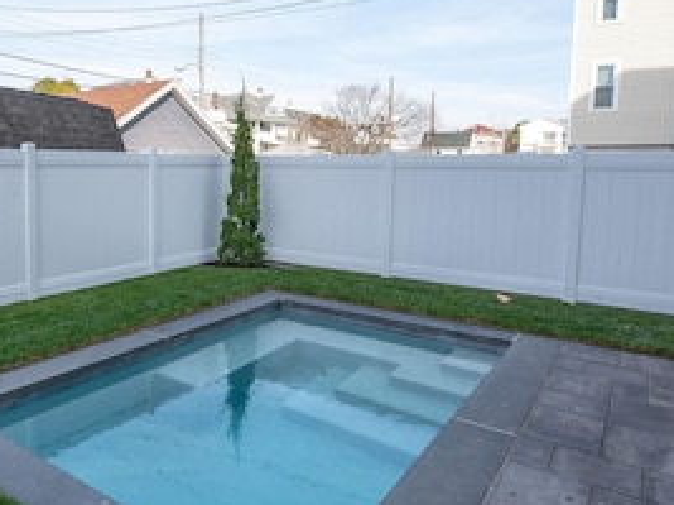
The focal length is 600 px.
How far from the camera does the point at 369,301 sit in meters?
7.05

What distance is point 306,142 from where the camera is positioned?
3939cm

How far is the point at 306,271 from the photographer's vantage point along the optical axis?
8.66 m

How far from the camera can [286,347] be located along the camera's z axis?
6230mm

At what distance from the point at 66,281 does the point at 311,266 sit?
3.67 meters

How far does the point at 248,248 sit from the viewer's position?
29.1 ft

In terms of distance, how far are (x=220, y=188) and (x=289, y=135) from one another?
124 feet

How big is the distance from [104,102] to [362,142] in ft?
53.6

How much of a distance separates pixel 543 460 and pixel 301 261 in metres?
5.66

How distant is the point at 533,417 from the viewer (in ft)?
14.3

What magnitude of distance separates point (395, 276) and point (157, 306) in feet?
11.3

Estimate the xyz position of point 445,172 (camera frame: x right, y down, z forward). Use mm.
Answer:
(1168, -1018, 8026)

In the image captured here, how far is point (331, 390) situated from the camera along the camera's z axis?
541 cm

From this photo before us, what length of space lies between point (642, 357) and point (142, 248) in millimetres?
5302

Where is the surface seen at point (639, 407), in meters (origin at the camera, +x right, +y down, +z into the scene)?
(1.78, 0.95, 4.73)

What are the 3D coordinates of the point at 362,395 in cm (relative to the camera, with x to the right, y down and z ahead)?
(11, 114, 535)

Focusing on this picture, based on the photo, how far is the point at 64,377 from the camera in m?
4.30

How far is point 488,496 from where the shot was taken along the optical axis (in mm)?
3363
